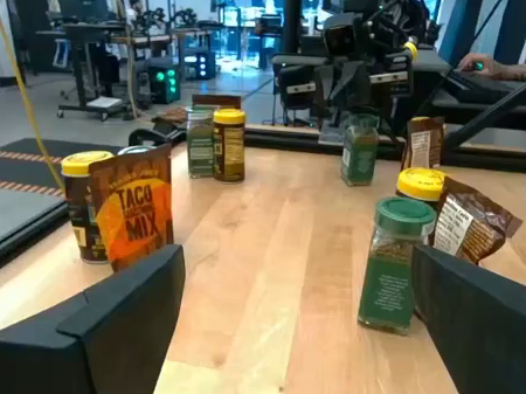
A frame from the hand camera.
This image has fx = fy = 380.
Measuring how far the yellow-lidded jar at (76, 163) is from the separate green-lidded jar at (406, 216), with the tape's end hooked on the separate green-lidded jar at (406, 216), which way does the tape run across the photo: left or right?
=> Left
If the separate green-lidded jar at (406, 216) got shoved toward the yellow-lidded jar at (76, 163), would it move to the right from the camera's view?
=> No
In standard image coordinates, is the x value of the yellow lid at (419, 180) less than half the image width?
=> No
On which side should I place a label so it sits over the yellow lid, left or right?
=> Right
